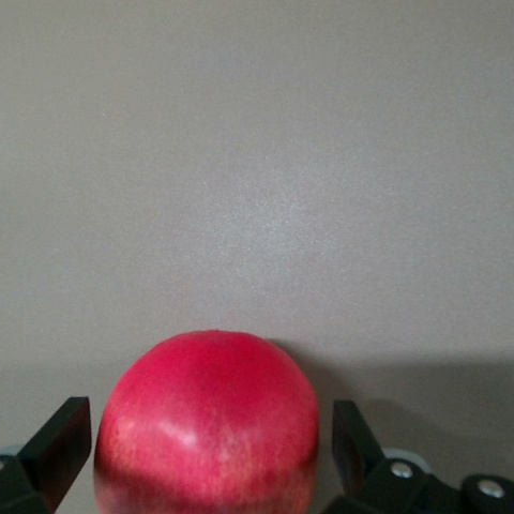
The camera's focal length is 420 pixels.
how far is the red fruit away from the gripper tips
(in centimetres)
Answer: around 5.4 centimetres
